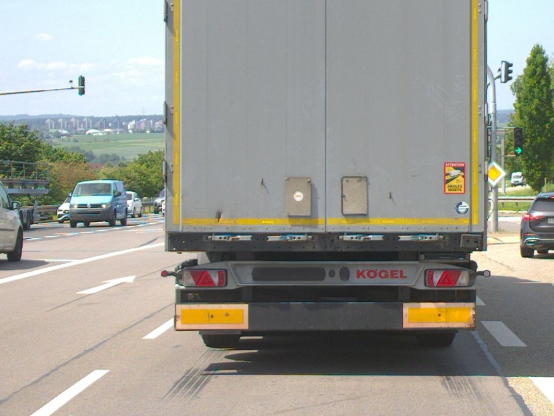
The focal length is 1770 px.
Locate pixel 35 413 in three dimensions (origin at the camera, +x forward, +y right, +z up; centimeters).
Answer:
(1195, -161, -136)

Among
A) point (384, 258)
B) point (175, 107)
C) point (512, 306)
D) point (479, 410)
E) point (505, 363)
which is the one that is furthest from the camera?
point (512, 306)

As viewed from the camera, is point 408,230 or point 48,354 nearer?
point 408,230

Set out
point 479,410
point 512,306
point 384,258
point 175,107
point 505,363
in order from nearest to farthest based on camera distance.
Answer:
point 479,410, point 175,107, point 505,363, point 384,258, point 512,306

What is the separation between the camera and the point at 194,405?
1223cm

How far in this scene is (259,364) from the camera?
599 inches

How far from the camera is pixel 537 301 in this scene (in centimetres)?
2347

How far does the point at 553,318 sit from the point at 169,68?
825 centimetres

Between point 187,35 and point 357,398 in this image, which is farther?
point 187,35

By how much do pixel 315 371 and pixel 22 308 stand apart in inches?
319

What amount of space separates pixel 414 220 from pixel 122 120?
238 cm

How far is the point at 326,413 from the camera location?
12000 millimetres

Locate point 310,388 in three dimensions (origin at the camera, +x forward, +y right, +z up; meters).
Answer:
(13.32, 0.25, -1.35)

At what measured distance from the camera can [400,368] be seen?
14707mm

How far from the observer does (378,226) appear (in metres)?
13.7

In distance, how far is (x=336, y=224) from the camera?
540 inches

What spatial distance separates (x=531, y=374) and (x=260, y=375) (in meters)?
2.21

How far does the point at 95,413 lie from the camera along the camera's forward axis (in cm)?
1184

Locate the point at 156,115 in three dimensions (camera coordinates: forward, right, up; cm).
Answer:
(1360, -92, 70)

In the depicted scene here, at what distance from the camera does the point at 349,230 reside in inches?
541

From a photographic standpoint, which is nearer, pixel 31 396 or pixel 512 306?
pixel 31 396

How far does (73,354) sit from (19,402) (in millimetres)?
3583

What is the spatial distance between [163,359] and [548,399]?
3973mm
